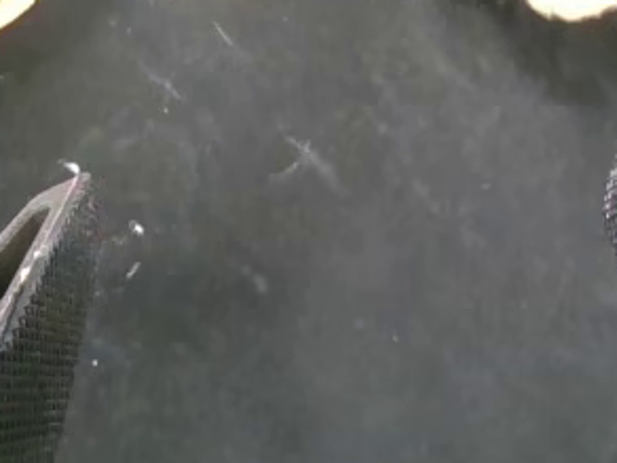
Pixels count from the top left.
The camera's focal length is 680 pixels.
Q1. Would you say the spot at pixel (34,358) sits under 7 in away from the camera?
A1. yes

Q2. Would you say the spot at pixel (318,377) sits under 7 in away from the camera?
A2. no

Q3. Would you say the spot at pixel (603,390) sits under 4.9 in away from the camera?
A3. no

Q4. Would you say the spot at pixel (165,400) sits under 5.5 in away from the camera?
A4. no

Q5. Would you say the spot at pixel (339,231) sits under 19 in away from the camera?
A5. yes

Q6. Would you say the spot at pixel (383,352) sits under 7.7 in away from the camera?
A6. no

